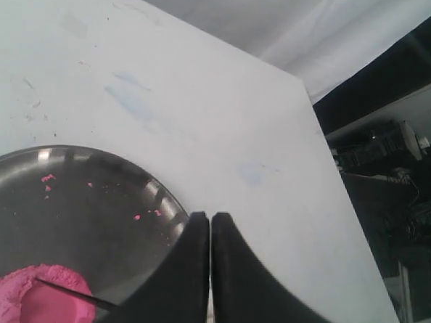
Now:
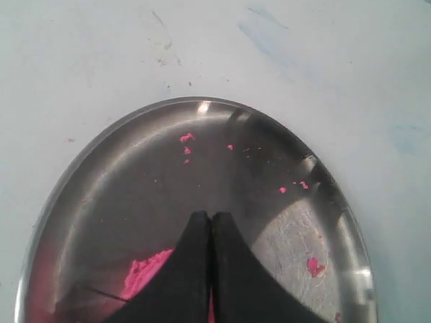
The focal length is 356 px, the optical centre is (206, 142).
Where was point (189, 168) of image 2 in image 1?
[48, 202]
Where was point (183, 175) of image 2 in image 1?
[42, 208]
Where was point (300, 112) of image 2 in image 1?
[158, 155]
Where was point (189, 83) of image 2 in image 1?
[54, 134]
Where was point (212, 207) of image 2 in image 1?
[70, 234]
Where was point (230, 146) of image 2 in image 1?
[90, 184]
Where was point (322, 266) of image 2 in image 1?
hidden
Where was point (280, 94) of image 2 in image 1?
[141, 142]
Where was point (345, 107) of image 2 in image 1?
[200, 151]
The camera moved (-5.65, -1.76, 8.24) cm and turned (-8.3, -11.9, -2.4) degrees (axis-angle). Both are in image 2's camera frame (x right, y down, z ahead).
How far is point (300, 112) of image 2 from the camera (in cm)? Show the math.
In image 1: (158, 155)
Lens distortion: small
With the camera's turn undone = (158, 155) rotated by (8.3, 11.9, 2.4) degrees = (233, 103)
Shift in x = 233 - 300 = -67 px
Pixels from centre = 233 - 206 = 27 px
Depth = (focal length * move right - pixels from centre * move ahead) / shift = (356 * (-5.65) - 27 * 8.24) / (-67) = (-2011.4 - 222.48) / (-67) = -2233.88 / (-67) = 33.3 cm
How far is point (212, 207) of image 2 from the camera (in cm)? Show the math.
In image 1: (70, 234)
Lens distortion: small
With the camera's turn undone = (70, 234) rotated by (8.3, 11.9, 2.4) degrees = (150, 173)
Shift in x = 150 - 212 = -62 px
Pixels from centre = 150 - 206 = -56 px
Depth = (focal length * move right - pixels from centre * move ahead) / shift = (356 * (-5.65) - (-56) * 8.24) / (-62) = (-2011.4 - (-461.44)) / (-62) = -1549.96 / (-62) = 25.0 cm
